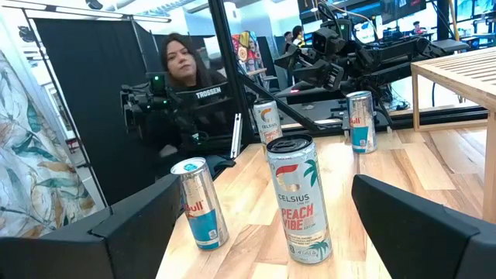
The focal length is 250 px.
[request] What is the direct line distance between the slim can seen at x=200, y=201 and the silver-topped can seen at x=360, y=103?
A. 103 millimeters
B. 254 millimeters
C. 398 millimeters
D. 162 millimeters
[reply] C.
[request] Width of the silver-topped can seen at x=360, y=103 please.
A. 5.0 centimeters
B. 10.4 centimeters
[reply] A.
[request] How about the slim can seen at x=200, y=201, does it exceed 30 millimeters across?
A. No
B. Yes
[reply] B.
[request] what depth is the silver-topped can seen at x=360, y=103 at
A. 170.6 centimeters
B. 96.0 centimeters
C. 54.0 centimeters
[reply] C.
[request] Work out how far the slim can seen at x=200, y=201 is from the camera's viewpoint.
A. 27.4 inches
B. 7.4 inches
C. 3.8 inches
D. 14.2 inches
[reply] D.
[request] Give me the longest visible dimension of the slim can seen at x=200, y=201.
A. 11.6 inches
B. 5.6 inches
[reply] B.
